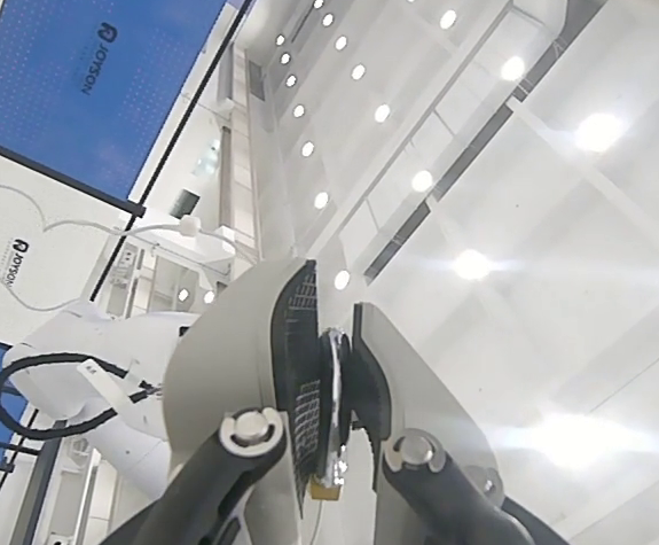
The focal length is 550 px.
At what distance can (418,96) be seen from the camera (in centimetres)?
1123.4

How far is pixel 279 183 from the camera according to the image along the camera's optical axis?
45.158ft

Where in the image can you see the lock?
(324, 488)

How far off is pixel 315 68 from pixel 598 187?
8.58 meters

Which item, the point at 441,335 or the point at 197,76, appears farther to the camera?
the point at 441,335

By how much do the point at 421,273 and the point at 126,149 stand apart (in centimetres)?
682.9

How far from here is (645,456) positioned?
5860 millimetres

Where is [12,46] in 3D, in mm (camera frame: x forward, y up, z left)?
(2978, 1191, 1677)

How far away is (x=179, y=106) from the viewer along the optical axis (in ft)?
10.71

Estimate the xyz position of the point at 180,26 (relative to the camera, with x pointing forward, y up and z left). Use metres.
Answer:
(2.999, 1.291, 0.785)

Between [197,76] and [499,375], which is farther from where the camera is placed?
[499,375]

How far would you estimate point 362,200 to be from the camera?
11541 millimetres

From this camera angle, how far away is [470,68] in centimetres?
1043.4

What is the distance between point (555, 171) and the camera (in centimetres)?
820.5

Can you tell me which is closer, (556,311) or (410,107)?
(556,311)

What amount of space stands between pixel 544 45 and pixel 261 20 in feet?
26.36

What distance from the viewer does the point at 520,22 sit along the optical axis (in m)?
9.86

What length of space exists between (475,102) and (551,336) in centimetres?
483.6
